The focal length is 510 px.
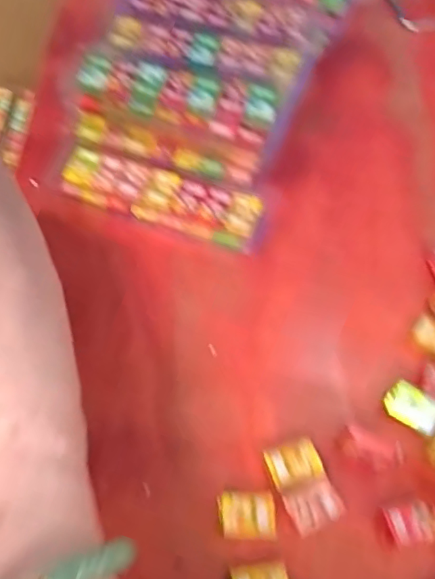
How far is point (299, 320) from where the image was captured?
0.30 meters

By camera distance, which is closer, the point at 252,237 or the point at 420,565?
the point at 420,565

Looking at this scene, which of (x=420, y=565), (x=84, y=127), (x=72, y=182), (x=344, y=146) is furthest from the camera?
(x=344, y=146)

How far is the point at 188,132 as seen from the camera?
0.33 m

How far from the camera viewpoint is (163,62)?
1.100 feet

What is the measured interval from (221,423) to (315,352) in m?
0.07

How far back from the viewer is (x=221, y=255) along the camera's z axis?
0.32 metres

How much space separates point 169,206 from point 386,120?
7.47 inches

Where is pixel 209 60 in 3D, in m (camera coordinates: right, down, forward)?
(-0.006, -0.142, 0.343)

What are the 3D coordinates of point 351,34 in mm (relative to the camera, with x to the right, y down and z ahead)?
(103, -198, 442)

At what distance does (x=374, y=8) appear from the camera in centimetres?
46.3

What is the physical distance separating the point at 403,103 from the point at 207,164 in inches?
6.67

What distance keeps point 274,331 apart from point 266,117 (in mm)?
126

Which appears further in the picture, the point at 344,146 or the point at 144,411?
the point at 344,146

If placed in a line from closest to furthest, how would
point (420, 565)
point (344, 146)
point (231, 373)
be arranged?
point (420, 565) → point (231, 373) → point (344, 146)

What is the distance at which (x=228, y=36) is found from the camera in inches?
13.95

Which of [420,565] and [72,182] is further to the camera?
[72,182]

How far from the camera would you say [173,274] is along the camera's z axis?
0.30 m

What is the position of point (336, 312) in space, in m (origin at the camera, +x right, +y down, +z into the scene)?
(0.068, 0.015, 0.303)

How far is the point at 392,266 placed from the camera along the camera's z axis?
1.053 feet

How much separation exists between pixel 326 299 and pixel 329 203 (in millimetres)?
75

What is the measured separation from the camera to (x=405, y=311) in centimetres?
30.6

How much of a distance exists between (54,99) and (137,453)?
0.839ft
